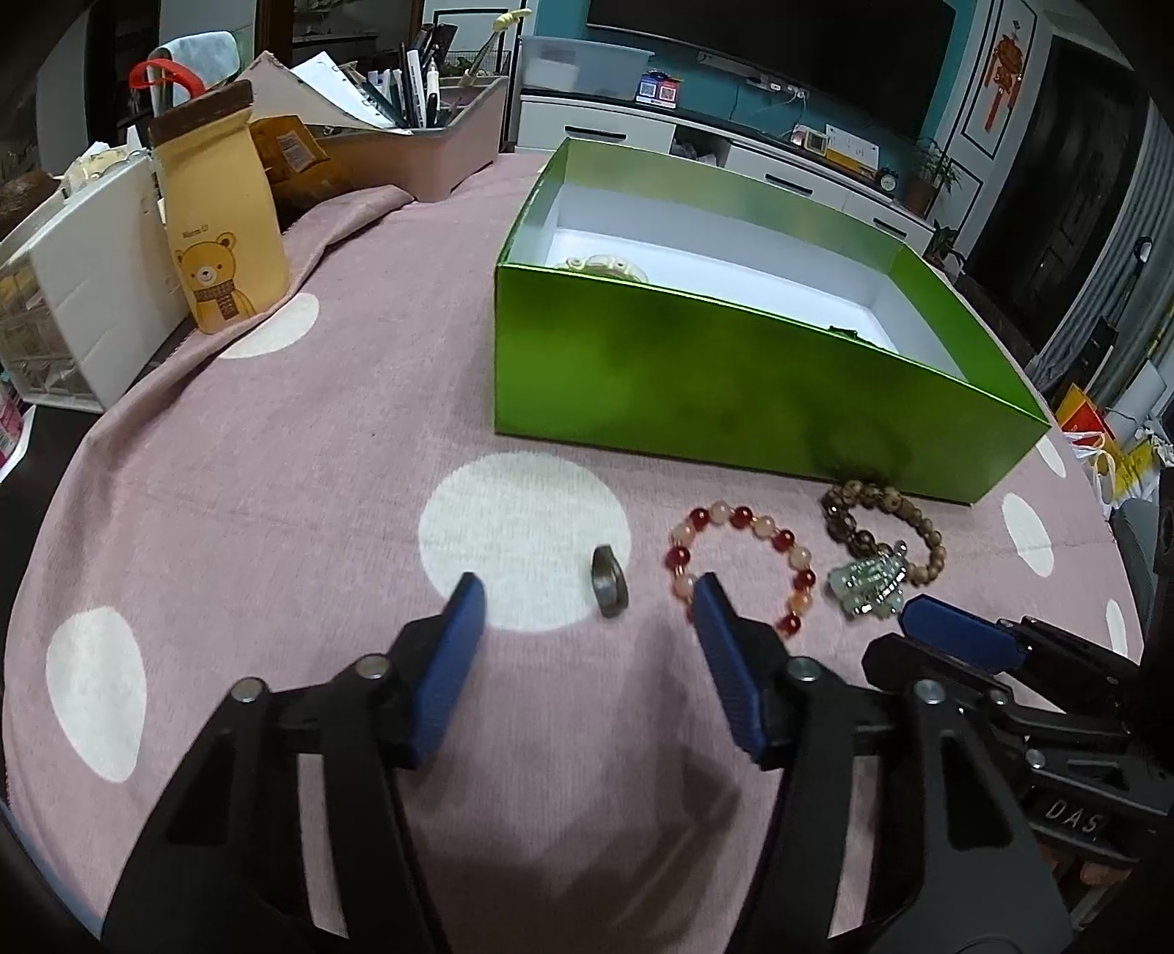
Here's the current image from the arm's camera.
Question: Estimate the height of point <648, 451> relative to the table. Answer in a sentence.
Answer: Relative to the table, the height of point <648, 451> is 0.0 centimetres.

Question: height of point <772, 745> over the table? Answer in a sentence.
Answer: Relative to the table, the height of point <772, 745> is 6.2 centimetres.

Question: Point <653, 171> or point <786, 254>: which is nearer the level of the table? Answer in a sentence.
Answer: The one that's lower is point <786, 254>.

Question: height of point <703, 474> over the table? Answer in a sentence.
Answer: Measured up from the table, point <703, 474> is at 0.0 centimetres.

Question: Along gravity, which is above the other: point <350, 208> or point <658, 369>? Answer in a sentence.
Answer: The one that's higher is point <658, 369>.

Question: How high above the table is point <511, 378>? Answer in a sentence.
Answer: Point <511, 378> is 3.0 centimetres above the table.

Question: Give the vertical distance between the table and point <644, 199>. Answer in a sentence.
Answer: Relative to the table, the height of point <644, 199> is 3.6 centimetres.

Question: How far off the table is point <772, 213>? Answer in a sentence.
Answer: Relative to the table, the height of point <772, 213> is 5.2 centimetres.

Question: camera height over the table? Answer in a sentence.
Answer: The lens's height over the table is 13.4 centimetres.

